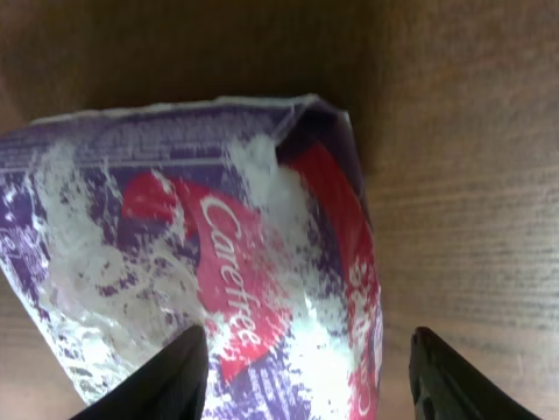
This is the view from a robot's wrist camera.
The camera is separated from the point at (299, 212) by 8 centimetres.
In this photo, of the point at (540, 401) and the point at (346, 240), the one closer to the camera is the point at (346, 240).
Comparing how far the point at (110, 256) and the point at (545, 382) are from the camera, the nearer is the point at (110, 256).
